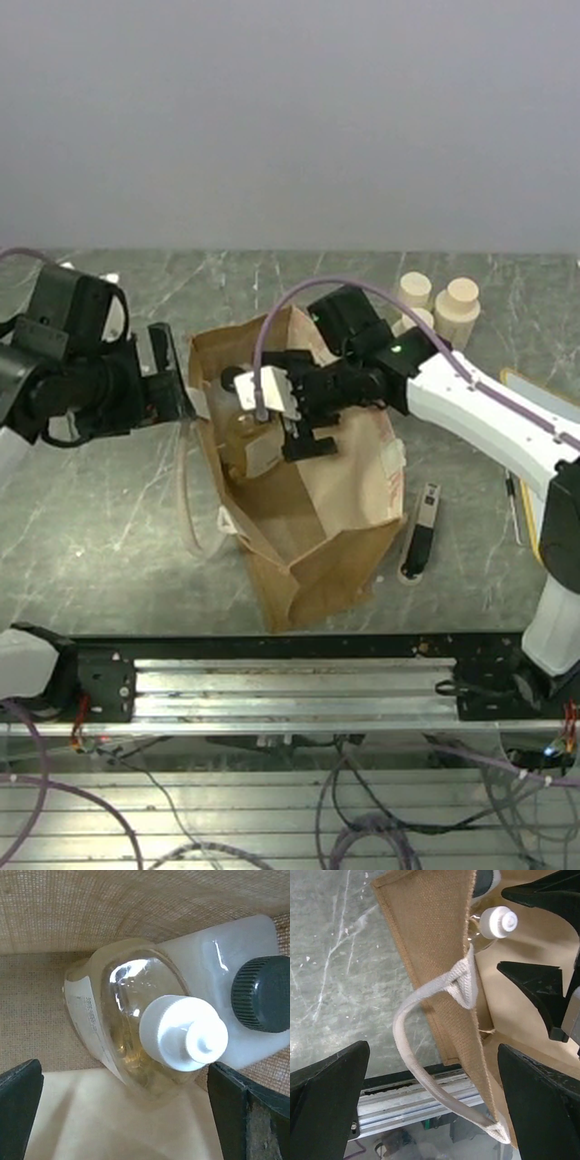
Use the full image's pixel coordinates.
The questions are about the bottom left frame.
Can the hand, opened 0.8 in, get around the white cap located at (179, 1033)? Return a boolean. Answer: False
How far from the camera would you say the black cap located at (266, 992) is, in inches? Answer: It's roughly 5.2 in from the lens.
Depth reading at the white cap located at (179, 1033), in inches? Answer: Looks like 4.5 in.
